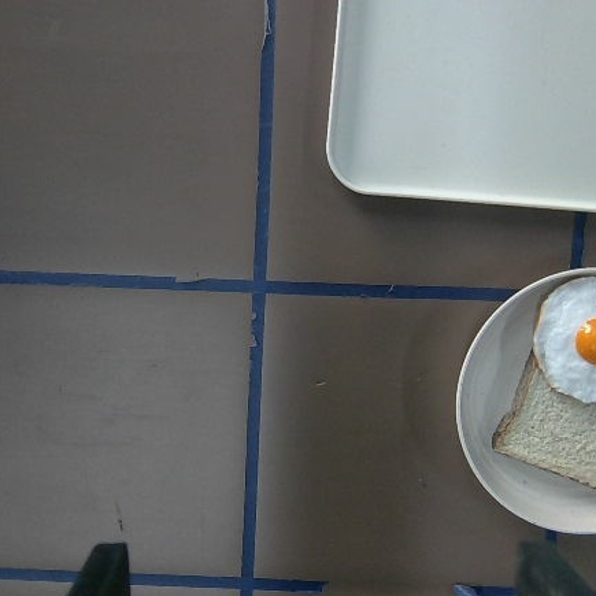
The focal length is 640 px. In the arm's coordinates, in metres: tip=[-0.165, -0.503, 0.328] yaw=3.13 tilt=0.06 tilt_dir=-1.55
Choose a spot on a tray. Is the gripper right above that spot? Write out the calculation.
Tray: at (563, 103)
Where the gripper would land: (288, 382)
Error right in the picture ≈ 0.208 m
Error up in the picture ≈ 0.205 m
Picture right, in the arm's axes = (cos(yaw), sin(yaw)) = (cos(3.13), sin(3.13)) = (-1.000, 0.012)
Picture up, in the arm's axes = (-sin(yaw), cos(yaw)) = (-0.012, -1.000)
Move = error right × picture right + error up × picture up = 0.208 × (-1.000, 0.012) + 0.205 × (-0.012, -1.000) = (-0.210, -0.203) m
Goal = tip + move = (-0.165, -0.503) + (-0.210, -0.203) = (-0.375, -0.706) m
Distance to move = √((-0.210)² + (-0.203)²) = 0.292 m
Lined up (within 0.02 m)? 0.292 ≥ 0.02, so no
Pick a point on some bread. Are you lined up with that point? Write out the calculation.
Bread: at (591, 444)
Where the gripper would land: (288, 382)
Error right in the picture ≈ 0.225 m
Error up in the picture ≈ -0.049 m
Picture right, in the arm's axes = (cos(yaw), sin(yaw)) = (cos(3.13), sin(3.13)) = (-1.000, 0.012)
Picture up, in the arm's axes = (-sin(yaw), cos(yaw)) = (-0.012, -1.000)
Move = error right × picture right + error up × picture up = 0.225 × (-1.000, 0.012) + (-0.049) × (-0.012, -1.000) = (-0.224, 0.052) m
Goal = tip + move = (-0.165, -0.503) + (-0.224, 0.052) = (-0.389, -0.451) m
Distance to move = √((-0.224)² + 0.052²) = 0.230 m
Lined up (within 0.02 m)? 0.230 ≥ 0.02, so no
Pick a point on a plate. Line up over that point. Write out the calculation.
Plate: at (545, 499)
Where the gripper would land: (288, 382)
Error right in the picture ≈ 0.195 m
Error up in the picture ≈ -0.093 m
Picture right, in the arm's axes = (cos(yaw), sin(yaw)) = (cos(3.13), sin(3.13)) = (-1.000, 0.012)
Picture up, in the arm's axes = (-sin(yaw), cos(yaw)) = (-0.012, -1.000)
Move = error right × picture right + error up × picture up = 0.195 × (-1.000, 0.012) + (-0.093) × (-0.012, -1.000) = (-0.194, 0.095) m
Goal = tip + move = (-0.165, -0.503) + (-0.194, 0.095) = (-0.359, -0.408) m
Distance to move = √((-0.194)² + 0.095²) = 0.216 m
Lined up before the move (within 0.02 m)? 0.216 ≥ 0.02, so no
